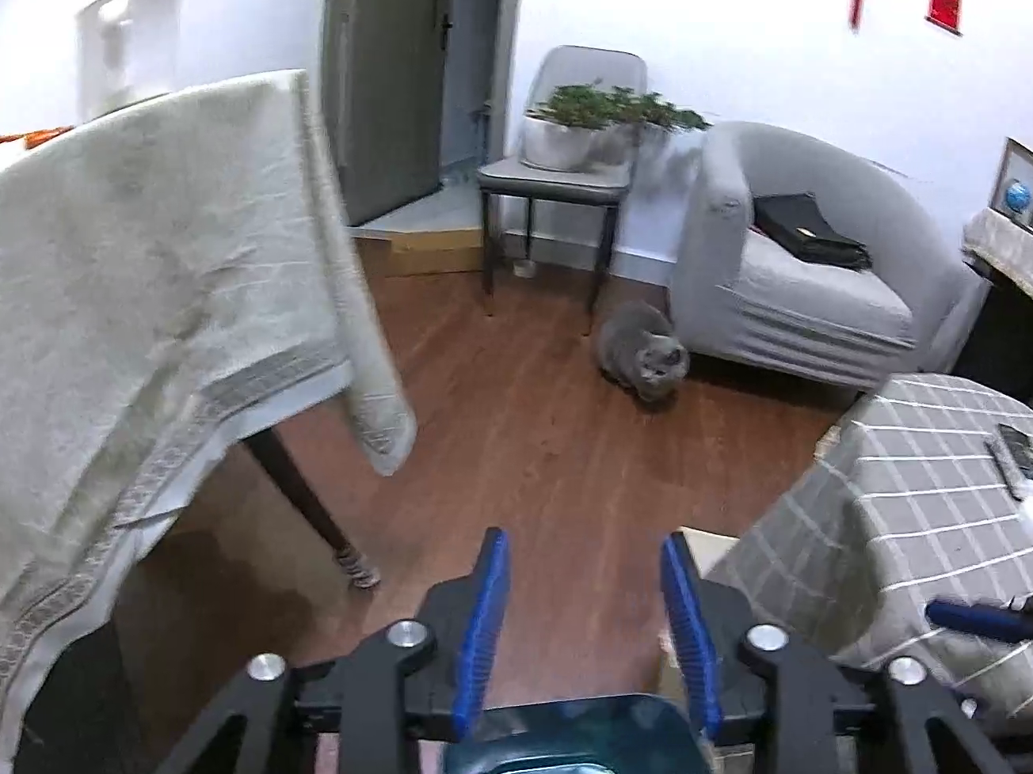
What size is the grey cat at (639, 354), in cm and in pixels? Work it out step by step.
True size ≈ 19.5 cm
Edges: (615, 382), (669, 321)
Apparent size = √((669 − 615)² + (382 − 321)²) = 81 px
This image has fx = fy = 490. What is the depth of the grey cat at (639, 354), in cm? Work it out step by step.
Depth = focal length × true size / apparent size = 490 × 19.5 / 81 = 118.0 cm
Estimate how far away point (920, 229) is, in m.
0.994
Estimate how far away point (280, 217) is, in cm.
29.5
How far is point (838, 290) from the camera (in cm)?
100.3
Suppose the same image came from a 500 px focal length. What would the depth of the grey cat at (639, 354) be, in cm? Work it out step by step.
Depth = focal length × true size / apparent size = 500 × 19.5 / 81 = 120.4 cm
